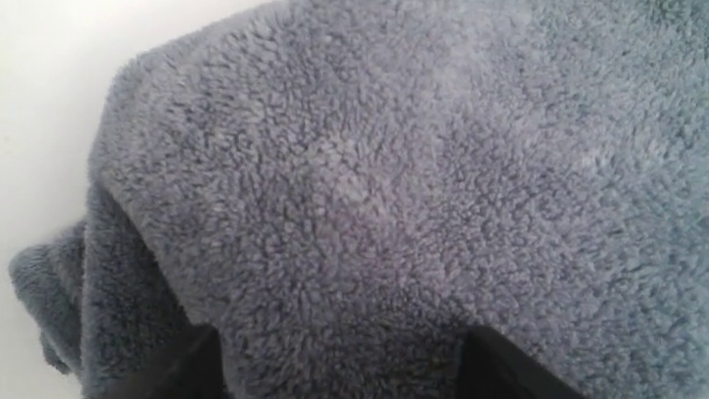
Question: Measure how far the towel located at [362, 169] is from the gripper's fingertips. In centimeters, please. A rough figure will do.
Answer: 5 cm

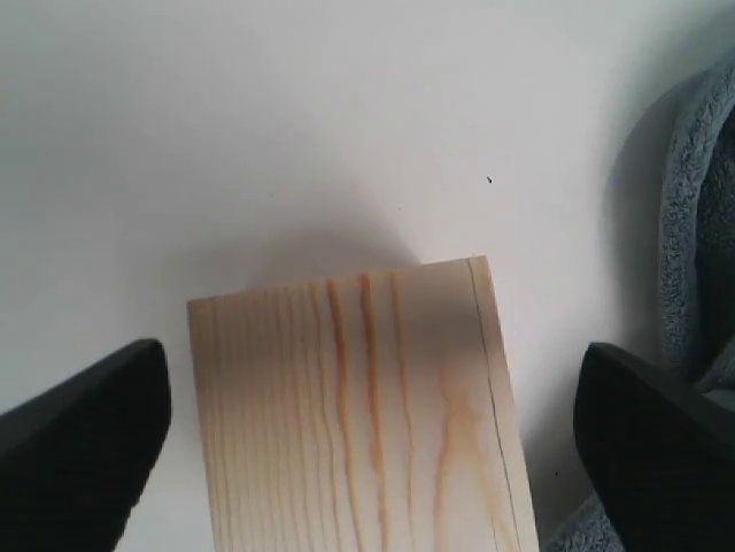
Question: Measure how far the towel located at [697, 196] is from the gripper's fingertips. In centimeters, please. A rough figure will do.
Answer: 16 cm

